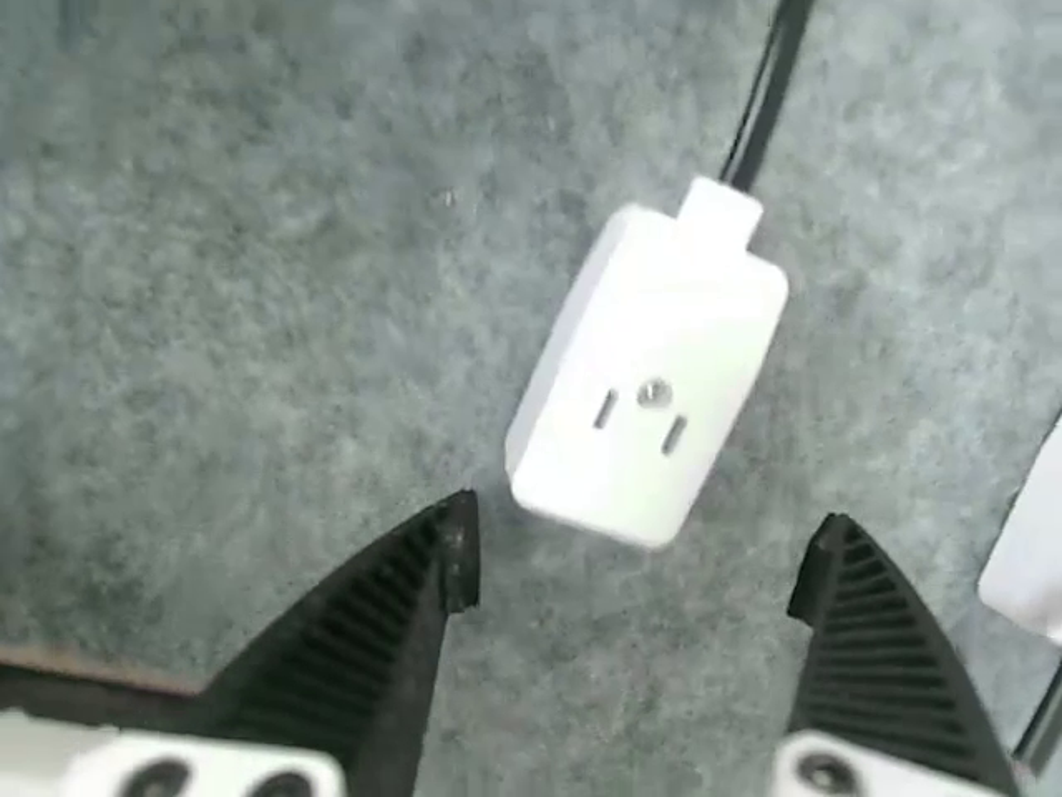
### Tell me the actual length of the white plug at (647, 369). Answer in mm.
60 mm

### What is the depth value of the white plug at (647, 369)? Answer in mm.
119 mm

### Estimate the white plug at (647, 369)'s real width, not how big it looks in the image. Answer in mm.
34 mm

